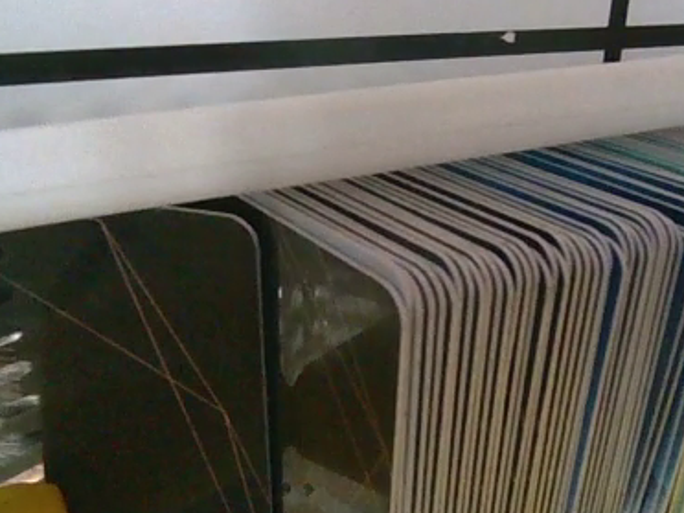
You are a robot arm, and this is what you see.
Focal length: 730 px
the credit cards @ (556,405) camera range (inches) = 2.6
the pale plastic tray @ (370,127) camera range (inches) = 2.6
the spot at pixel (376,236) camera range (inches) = 2.4
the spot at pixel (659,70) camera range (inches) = 3.0
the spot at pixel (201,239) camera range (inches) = 2.5
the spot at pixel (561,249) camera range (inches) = 2.4
